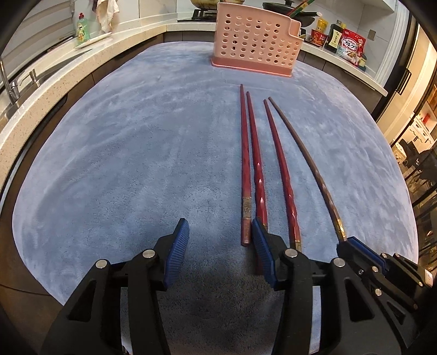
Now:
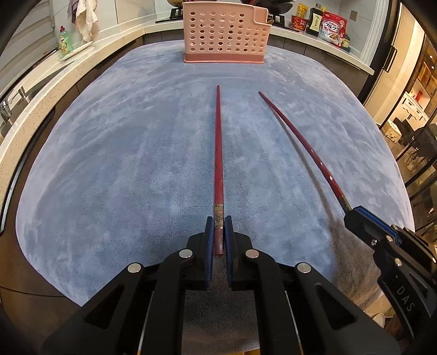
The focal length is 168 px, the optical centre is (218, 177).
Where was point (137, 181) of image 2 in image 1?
[168, 195]
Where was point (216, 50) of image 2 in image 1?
[247, 57]
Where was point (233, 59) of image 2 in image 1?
[262, 69]
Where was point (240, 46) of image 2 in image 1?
[272, 57]
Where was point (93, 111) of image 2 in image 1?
[111, 104]
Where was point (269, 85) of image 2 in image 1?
[299, 102]
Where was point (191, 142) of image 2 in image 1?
[229, 155]
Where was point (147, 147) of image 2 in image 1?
[180, 155]
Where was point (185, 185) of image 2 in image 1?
[226, 204]
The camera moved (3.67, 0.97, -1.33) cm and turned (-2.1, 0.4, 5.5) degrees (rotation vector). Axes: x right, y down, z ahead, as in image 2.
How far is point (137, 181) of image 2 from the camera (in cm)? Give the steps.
Same point in image 1: (168, 195)
Lens distortion: too large to triangulate
Depth by eye ≈ 14.8 cm
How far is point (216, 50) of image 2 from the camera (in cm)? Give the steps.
Same point in image 1: (247, 57)
Lens distortion: too large to triangulate
Depth by eye ≈ 27.7 cm
